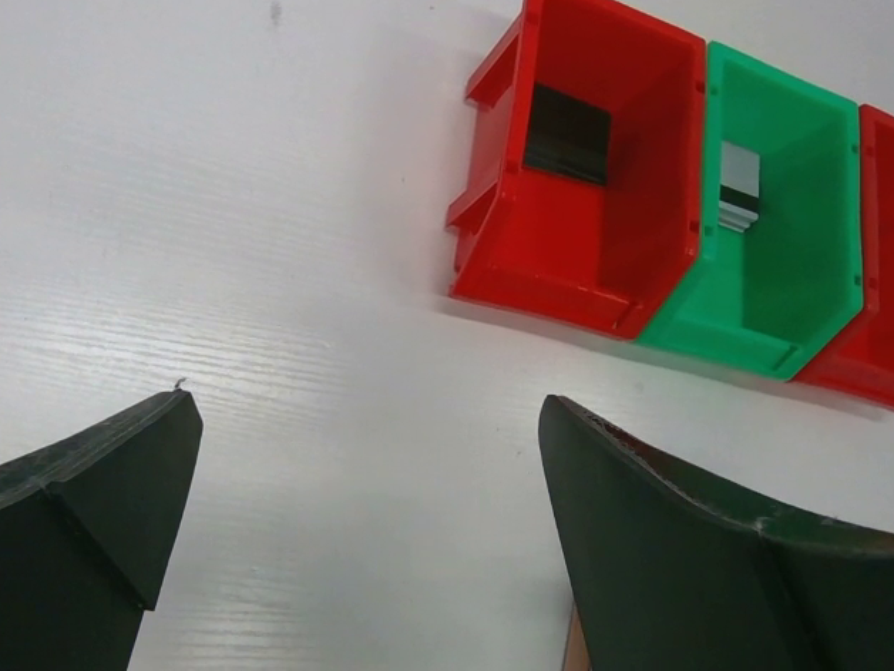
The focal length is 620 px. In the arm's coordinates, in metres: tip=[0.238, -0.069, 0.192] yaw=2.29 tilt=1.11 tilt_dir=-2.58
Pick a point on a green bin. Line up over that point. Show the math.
Green bin: at (765, 299)
Where the gripper would land: (277, 435)
Error right in the image ≈ 0.325 m
Error up in the image ≈ 0.095 m
Image right, in the arm's axes = (cos(yaw), sin(yaw)) = (cos(2.29), sin(2.29)) = (-0.659, 0.752)
Image up, in the arm's axes = (-sin(yaw), cos(yaw)) = (-0.752, -0.659)
Move = error right × image right + error up × image up = 0.325 × (-0.659, 0.752) + 0.095 × (-0.752, -0.659) = (-0.286, 0.182) m
Target = tip + move = (0.238, -0.069) + (-0.286, 0.182) = (-0.048, 0.113) m
Length of the move = √((-0.286)² + 0.182²) = 0.339 m
Lined up before the move (within 0.02 m)? 0.339 ≥ 0.02, so no
